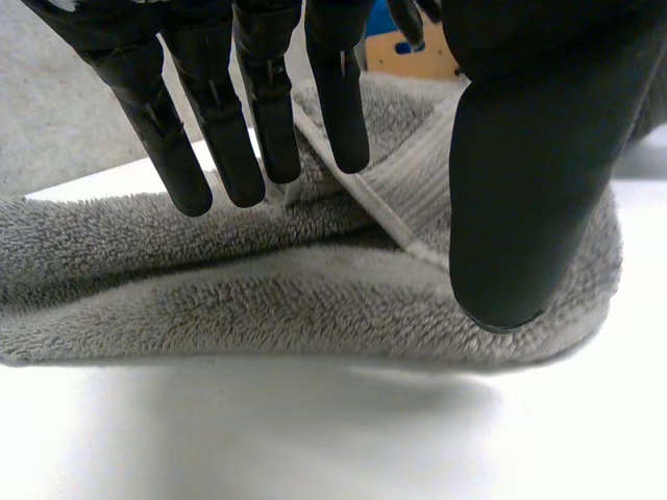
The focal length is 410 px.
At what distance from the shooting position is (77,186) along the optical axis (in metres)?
0.60

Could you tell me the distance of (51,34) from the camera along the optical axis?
58.6 cm

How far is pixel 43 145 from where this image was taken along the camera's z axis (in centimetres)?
59.3

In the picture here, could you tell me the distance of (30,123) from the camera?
577 millimetres

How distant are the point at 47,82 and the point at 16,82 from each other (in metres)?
0.04

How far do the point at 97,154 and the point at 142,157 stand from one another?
0.08 meters

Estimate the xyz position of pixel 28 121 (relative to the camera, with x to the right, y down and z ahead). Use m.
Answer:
(-0.434, -0.188, 0.575)

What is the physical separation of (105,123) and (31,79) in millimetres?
109

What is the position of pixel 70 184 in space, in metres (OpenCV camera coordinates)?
(-0.398, -0.103, 0.611)

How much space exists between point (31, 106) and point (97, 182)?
0.430ft

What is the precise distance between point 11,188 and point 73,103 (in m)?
0.16

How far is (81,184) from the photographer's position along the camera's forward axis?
0.61 metres

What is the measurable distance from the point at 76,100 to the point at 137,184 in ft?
0.59

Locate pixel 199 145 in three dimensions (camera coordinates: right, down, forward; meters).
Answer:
(-0.252, -0.203, 0.763)

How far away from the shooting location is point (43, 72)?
58.1 centimetres

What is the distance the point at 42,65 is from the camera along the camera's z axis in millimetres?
580

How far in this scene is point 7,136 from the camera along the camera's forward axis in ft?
1.83

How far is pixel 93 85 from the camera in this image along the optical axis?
637mm
